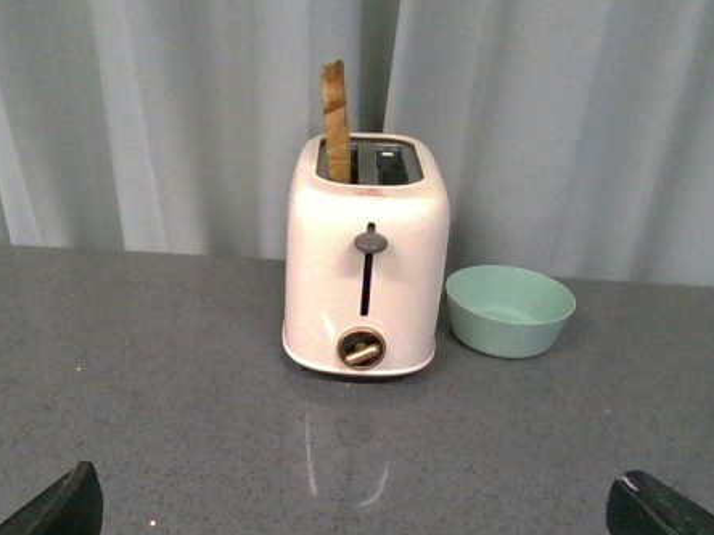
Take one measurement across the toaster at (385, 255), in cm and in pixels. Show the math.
Actual size ≈ 12.4 cm
Opposite edges: (286, 252), (443, 258)
Size in pixels = √((443 - 286)² + (258 - 252)²) = 157 px
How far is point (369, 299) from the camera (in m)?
0.499
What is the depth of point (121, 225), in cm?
79.3
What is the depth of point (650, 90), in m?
0.643
